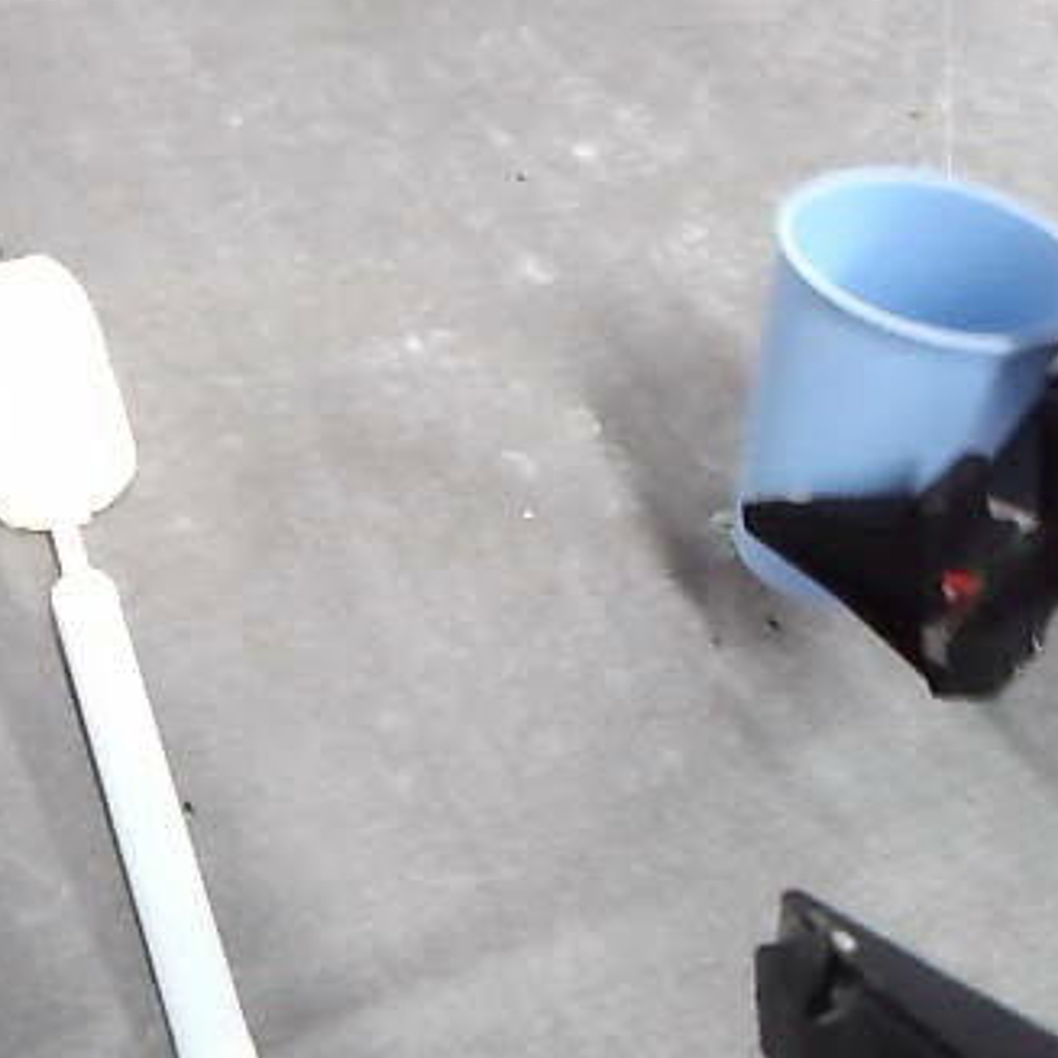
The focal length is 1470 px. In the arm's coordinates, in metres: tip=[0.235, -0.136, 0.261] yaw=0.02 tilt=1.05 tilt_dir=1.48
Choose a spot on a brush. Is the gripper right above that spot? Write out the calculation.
Brush: at (121, 778)
Where the gripper would land: below the image
Offset right in the image ~ -0.028 m
Offset up in the image ~ 0.166 m
Image right, in the arm's axes = (cos(yaw), sin(yaw)) = (cos(0.02), sin(0.02)) = (1.000, 0.020)
Image up, in the arm's axes = (-sin(yaw), cos(yaw)) = (-0.020, 1.000)
Move = offset right * image right + offset up * image up = -0.028 * (1.000, 0.020) + 0.166 * (-0.020, 1.000) = (-0.031, 0.165) m
New position = tip + move = (0.235, -0.136) + (-0.031, 0.165) = (0.204, 0.029) m
Distance to move = sqrt((-0.031)**2 + 0.165**2) = 0.168 m
Lined up (within 0.02 m)? 0.168 >= 0.02, so no
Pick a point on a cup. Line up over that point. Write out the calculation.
Cup: at (914, 289)
Where the gripper would land: below the image
Offset right in the image ~ 0.181 m
Offset up in the image ~ 0.282 m
Image right, in the arm's axes = (cos(yaw), sin(yaw)) = (cos(0.02), sin(0.02)) = (1.000, 0.020)
Image up, in the arm's axes = (-sin(yaw), cos(yaw)) = (-0.020, 1.000)
Move = offset right * image right + offset up * image up = 0.181 * (1.000, 0.020) + 0.282 * (-0.020, 1.000) = (0.175, 0.286) m
New position = tip + move = (0.235, -0.136) + (0.175, 0.286) = (0.410, 0.150) m
Distance to move = sqrt(0.175**2 + 0.286**2) = 0.335 m
Lined up before moving (within 0.02 m)? 0.335 >= 0.02, so no
